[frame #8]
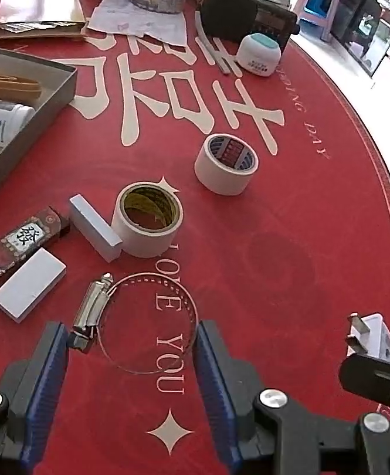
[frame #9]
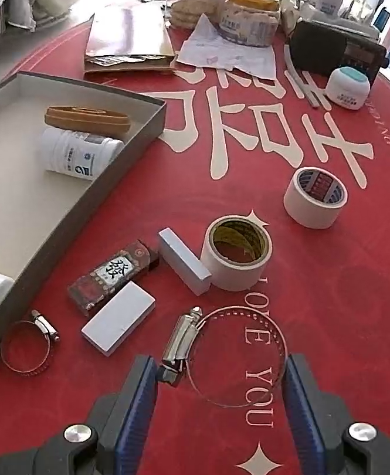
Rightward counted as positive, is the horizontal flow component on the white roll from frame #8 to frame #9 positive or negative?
positive
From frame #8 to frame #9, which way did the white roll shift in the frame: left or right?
right
